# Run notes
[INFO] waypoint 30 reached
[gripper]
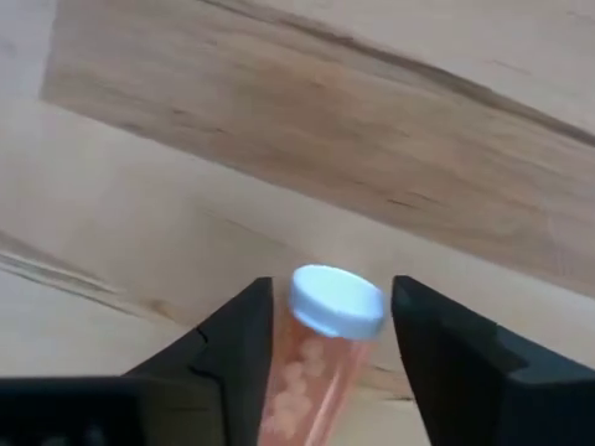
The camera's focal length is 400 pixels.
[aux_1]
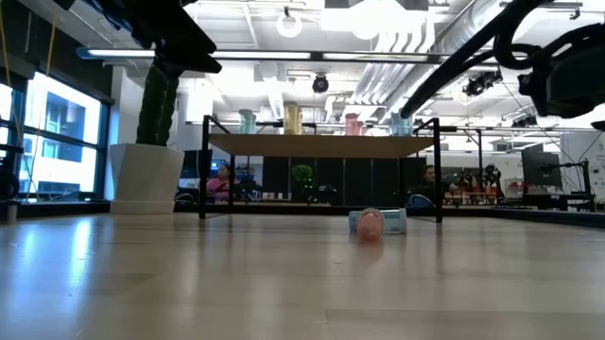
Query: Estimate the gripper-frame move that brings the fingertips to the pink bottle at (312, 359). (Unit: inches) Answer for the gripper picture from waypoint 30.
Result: 0.3 left, 0.8 down, 0.2 back
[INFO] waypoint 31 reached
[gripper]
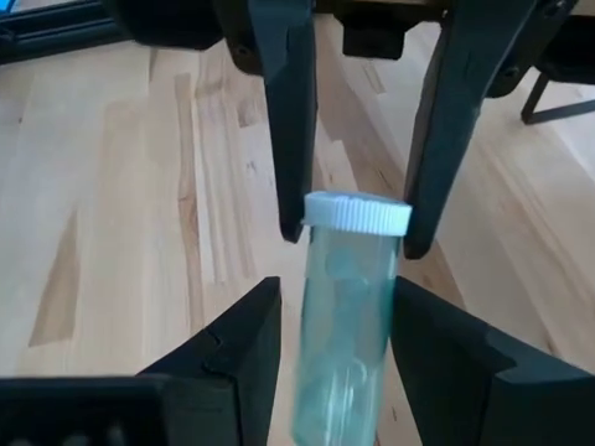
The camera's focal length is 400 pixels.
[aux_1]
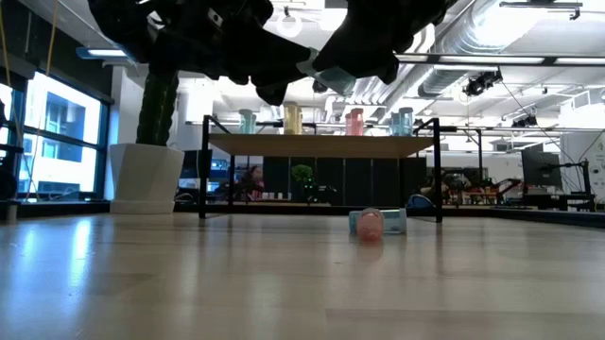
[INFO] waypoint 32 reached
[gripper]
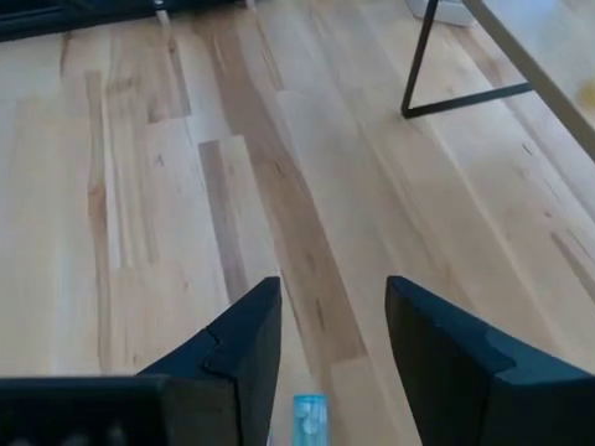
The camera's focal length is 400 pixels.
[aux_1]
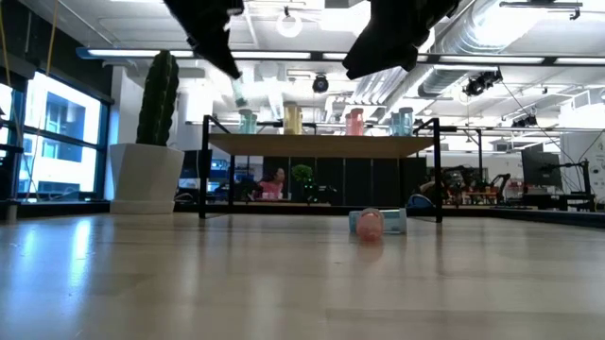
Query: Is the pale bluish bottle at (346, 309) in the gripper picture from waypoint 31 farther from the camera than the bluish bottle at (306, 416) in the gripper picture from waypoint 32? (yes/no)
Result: No.
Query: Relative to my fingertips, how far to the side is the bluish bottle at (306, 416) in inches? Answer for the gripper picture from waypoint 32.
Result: 0.3 left
